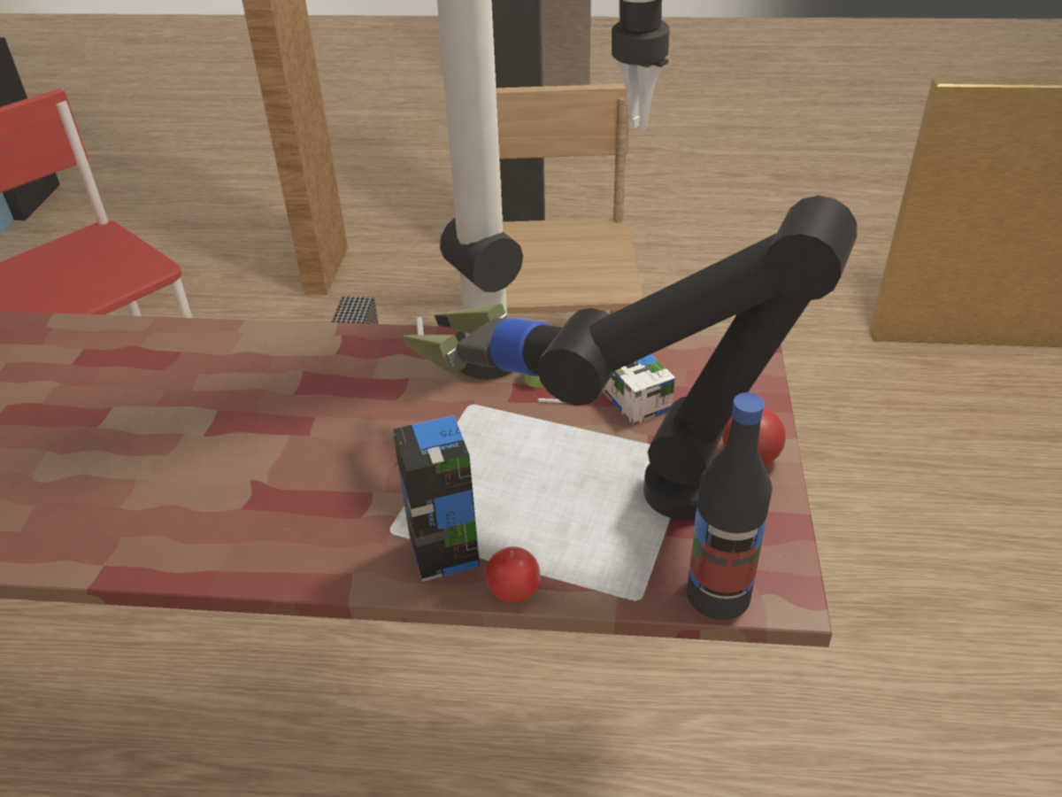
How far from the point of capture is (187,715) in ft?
6.818

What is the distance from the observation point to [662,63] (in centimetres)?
133.8

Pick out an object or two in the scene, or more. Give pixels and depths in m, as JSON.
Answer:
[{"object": "box", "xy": [438, 496], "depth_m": 1.094}]

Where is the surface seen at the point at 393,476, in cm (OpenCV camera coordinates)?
(-18.8, 10.7, 131.8)

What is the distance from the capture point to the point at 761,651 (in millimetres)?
2165

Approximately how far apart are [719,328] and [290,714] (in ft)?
5.800

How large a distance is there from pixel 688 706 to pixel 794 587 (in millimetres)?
1005

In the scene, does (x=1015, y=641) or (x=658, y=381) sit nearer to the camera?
(x=658, y=381)

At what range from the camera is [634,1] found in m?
1.285

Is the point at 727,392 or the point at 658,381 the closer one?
the point at 727,392

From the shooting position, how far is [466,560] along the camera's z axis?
3.862 feet

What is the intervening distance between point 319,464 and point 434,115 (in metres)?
3.347

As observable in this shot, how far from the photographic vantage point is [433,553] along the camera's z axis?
1.151 meters

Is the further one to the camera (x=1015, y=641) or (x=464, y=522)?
(x=1015, y=641)

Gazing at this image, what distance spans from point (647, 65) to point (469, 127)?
0.293 meters

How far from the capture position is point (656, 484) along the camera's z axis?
1.244 meters

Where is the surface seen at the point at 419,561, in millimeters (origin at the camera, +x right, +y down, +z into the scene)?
(-133, 195, 1153)

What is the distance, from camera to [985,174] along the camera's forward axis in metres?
2.633
